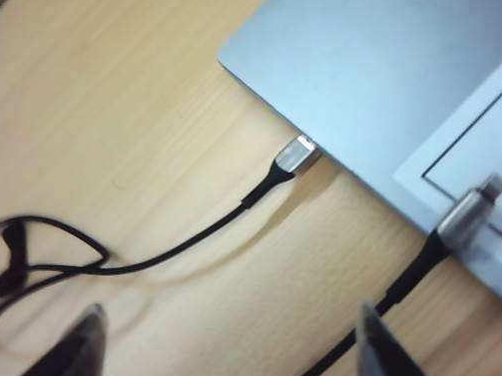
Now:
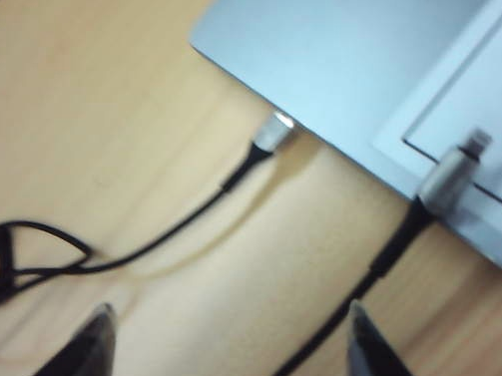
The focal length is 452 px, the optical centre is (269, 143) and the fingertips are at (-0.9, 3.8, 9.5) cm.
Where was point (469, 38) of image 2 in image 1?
[488, 89]
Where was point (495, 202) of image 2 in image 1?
out of view
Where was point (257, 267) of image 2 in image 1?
[273, 283]
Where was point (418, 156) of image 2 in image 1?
[436, 192]
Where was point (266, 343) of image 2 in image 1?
[279, 356]
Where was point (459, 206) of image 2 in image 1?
[473, 243]
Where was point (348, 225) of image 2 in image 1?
[363, 249]
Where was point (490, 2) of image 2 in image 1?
out of view
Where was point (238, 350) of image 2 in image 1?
[249, 361]
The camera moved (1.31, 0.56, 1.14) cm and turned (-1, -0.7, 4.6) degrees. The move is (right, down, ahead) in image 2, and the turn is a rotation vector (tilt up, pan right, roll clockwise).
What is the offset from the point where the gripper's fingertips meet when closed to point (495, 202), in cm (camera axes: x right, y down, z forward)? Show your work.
In image 1: out of view, so can't triangulate
Estimated depth ≈ 12.7 cm
Right of the camera = (x - centre x) * depth / focal length = (495 - 269) * 12.7 / 452 = 6.3 cm
Down from the camera = (y - centre y) * depth / focal length = (202 - 143) * 12.7 / 452 = 1.7 cm
From the fingertips = (right, down, depth) - fingertips = (6.3, 1.7, 12.7) - (-0.9, 3.8, 9.5) = (7.2, -2.1, 3.2) cm
Would closing now pinch that exact spot? no
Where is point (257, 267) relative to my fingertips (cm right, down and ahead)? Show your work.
In image 1: (273, 283)
Lens distortion: small
Corrected for the turn = (273, 283) rotated by (1, 0.7, -4.6) degrees = (289, 273)
Disparity in x = 289 - 257 = 32 px
Pixels from centre = 289 - 269 = 20 px
Depth = (focal length * move right - pixels from centre * move ahead) / disparity = (452 * 1.31 - 20 * 1.14) / 32 = (592.12 - 22.8) / 32 = 569.32 / 32 = 17.8 cm
Right of the camera = (x - centre x) * depth / focal length = (257 - 269) * 17.8 / 452 = -0.5 cm
Down from the camera = (y - centre y) * depth / focal length = (267 - 143) * 17.8 / 452 = 4.9 cm
From the fingertips = (right, down, depth) - fingertips = (-0.5, 4.9, 17.8) - (-0.9, 3.8, 9.5) = (0.4, 1.1, 8.3) cm
Would closing now pinch that exact spot? no
